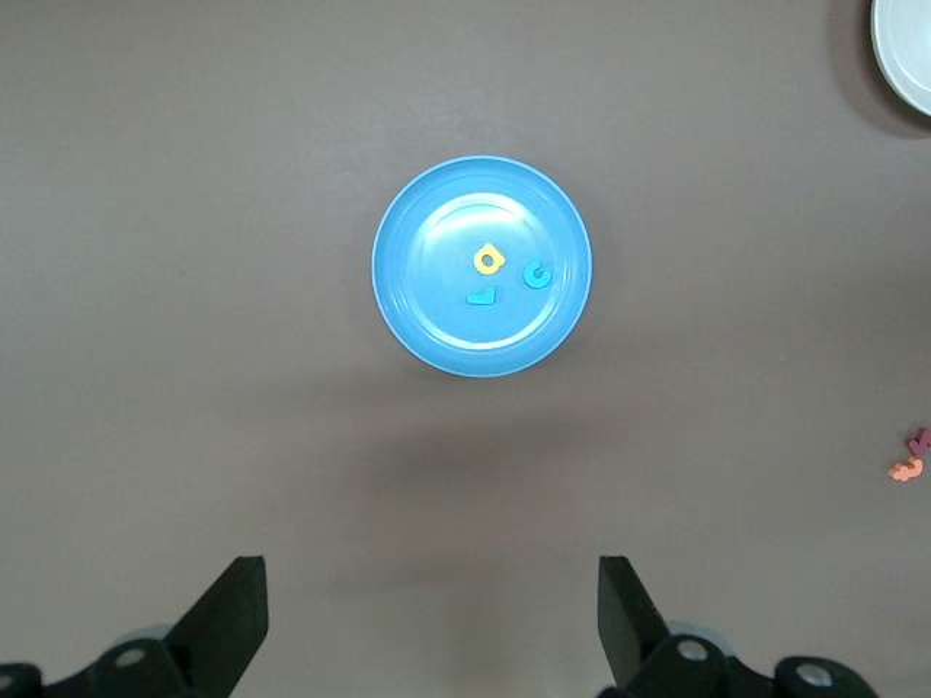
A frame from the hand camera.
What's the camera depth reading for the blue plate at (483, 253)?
Roughly 52.0 cm.

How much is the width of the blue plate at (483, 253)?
Roughly 19.7 cm.

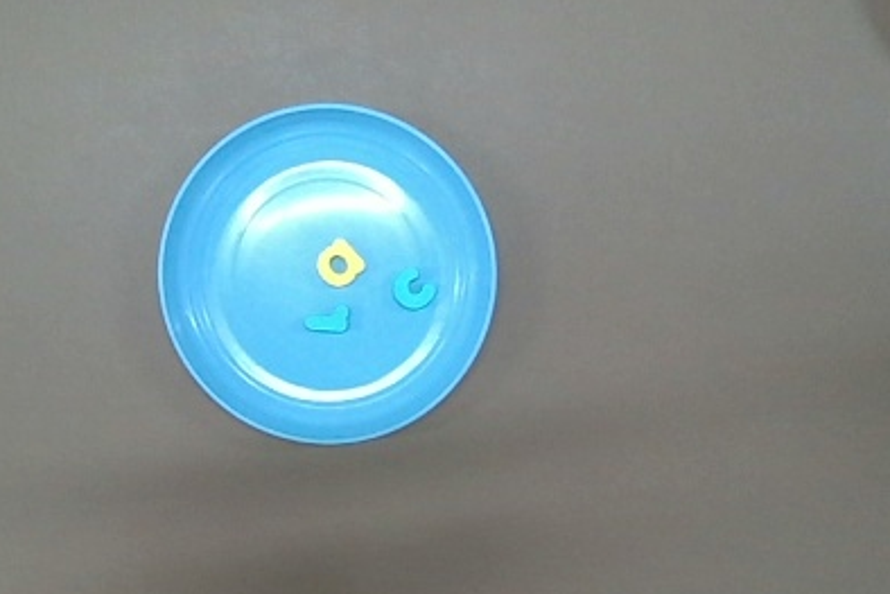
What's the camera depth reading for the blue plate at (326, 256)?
Roughly 52.7 cm.

